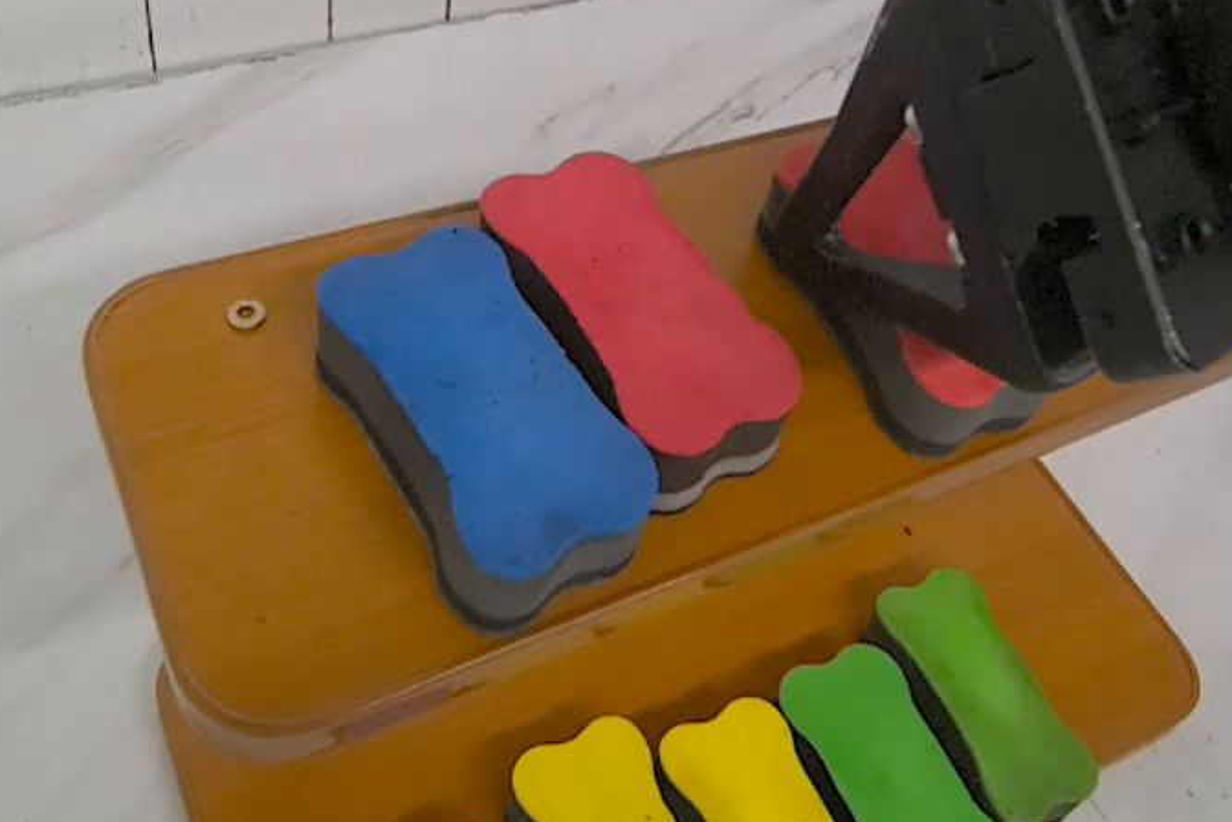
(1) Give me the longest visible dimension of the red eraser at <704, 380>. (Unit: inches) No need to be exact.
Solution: 3 inches
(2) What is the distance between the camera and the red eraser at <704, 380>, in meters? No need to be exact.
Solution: 0.22 meters
